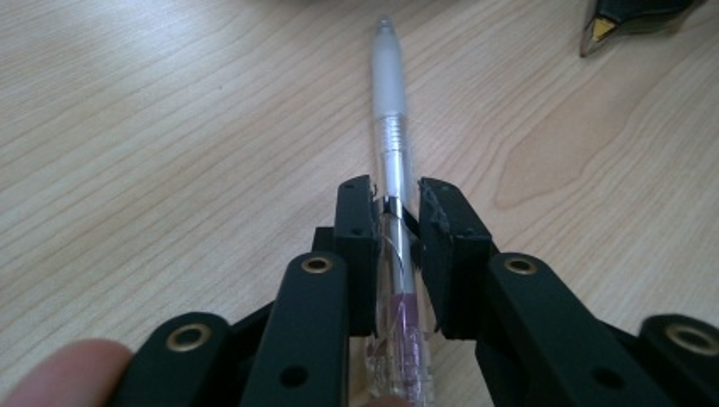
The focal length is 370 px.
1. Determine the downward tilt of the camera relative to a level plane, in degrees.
64°
